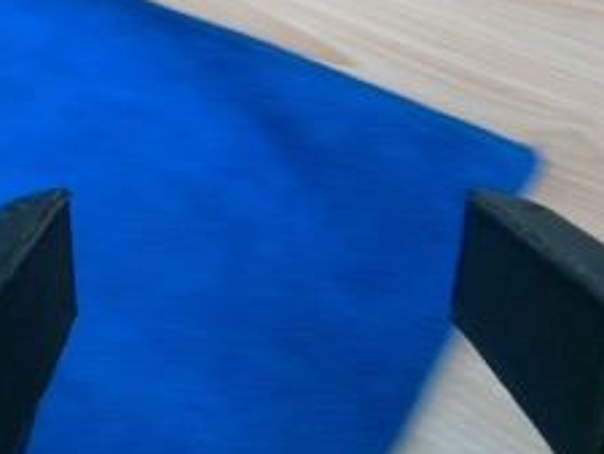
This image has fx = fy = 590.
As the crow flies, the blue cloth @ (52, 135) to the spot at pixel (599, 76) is 0.183 meters.
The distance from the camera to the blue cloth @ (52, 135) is 0.180 meters.
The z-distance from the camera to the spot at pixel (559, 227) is 0.090 meters.
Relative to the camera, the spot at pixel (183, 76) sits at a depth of 0.195 meters.
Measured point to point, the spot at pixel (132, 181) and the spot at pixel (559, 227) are 0.122 meters apart.
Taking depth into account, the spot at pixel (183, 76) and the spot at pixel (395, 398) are 0.121 meters apart.
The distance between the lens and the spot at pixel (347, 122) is 0.190 meters.
